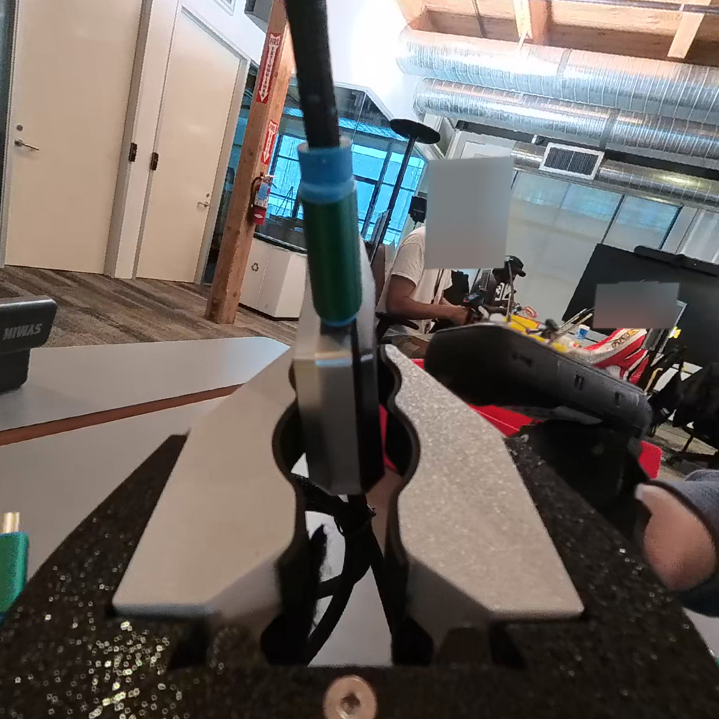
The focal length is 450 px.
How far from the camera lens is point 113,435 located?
373 mm

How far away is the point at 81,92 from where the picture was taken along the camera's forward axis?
3.582 metres

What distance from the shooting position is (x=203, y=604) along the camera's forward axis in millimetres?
60

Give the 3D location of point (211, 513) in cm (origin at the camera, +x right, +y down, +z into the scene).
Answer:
(-2.6, 2.7, 7.4)

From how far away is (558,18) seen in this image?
14.992 ft

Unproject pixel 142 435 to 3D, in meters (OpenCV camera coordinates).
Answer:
(-0.193, 0.069, 0.388)

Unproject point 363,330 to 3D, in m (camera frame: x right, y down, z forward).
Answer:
(0.000, -0.006, 0.101)

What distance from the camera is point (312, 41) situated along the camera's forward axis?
0.246ft

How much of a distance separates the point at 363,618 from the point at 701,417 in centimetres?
416.4

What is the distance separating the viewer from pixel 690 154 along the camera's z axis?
4635mm

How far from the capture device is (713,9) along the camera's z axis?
10.398 feet

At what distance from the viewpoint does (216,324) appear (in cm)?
383.6

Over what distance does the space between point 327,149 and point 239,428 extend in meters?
0.057

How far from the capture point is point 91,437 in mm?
359
